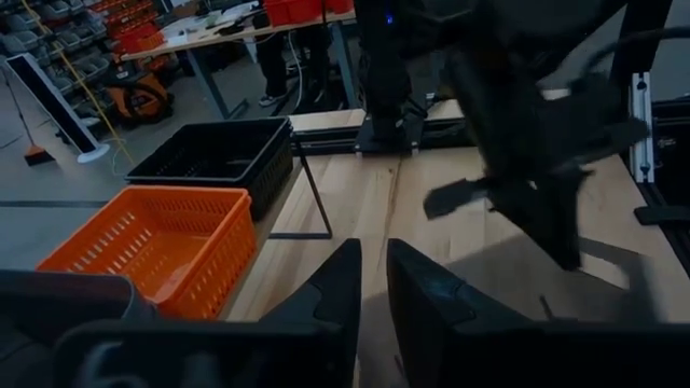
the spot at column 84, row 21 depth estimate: 146.1 in
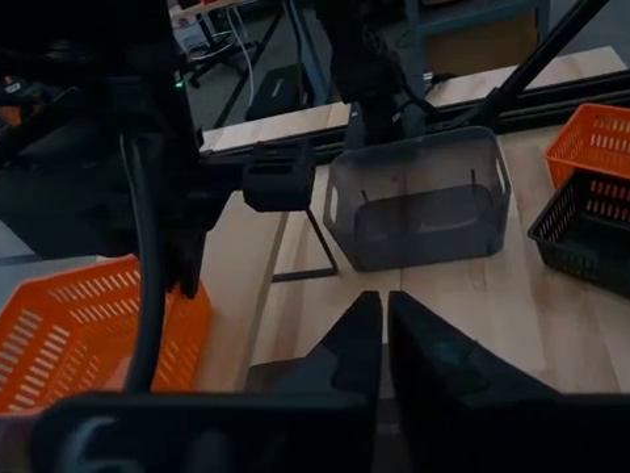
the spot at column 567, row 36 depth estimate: 19.8 in
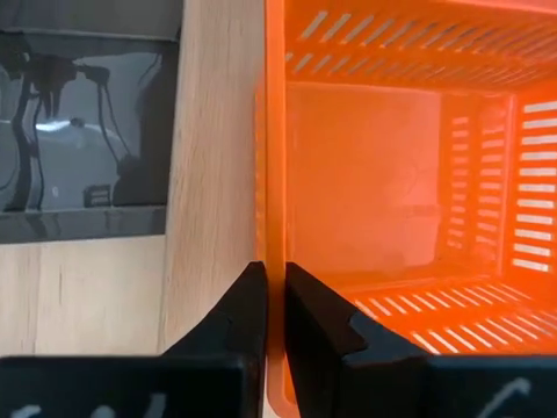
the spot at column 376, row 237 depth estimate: 8.6 in
